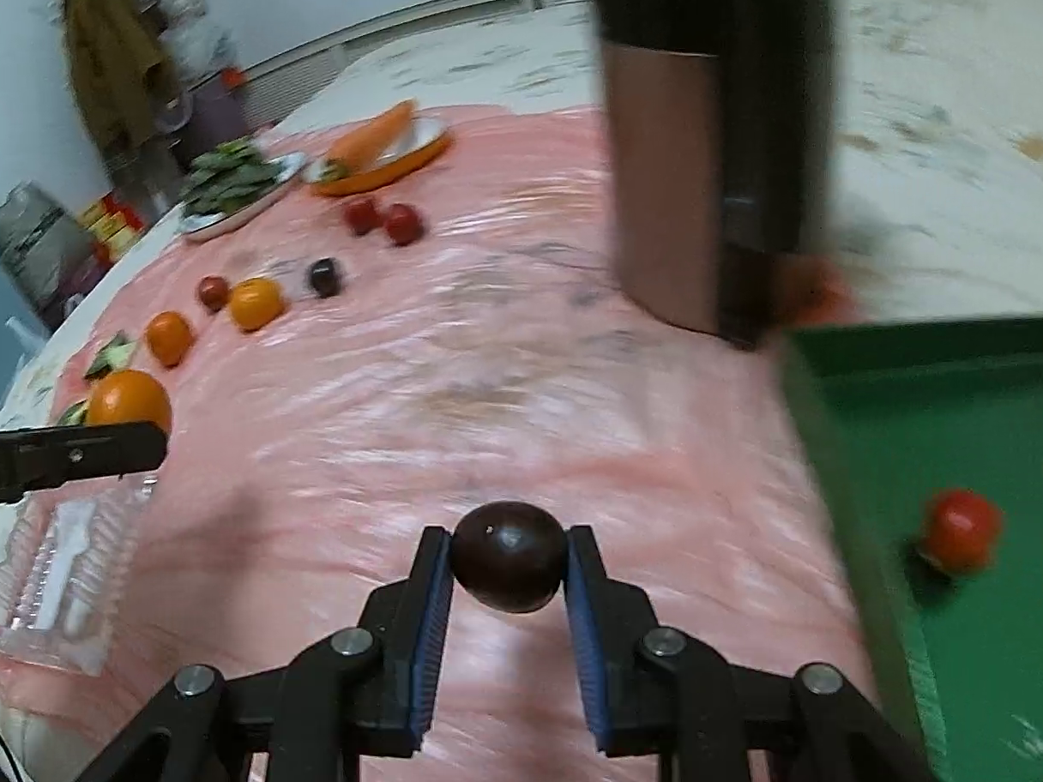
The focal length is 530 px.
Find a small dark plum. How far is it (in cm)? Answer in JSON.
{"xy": [509, 550], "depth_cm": 11.0}
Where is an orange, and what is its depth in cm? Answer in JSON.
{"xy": [127, 395], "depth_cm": 16.4}
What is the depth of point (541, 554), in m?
0.110
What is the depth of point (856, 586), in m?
0.144
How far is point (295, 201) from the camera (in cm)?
52.3
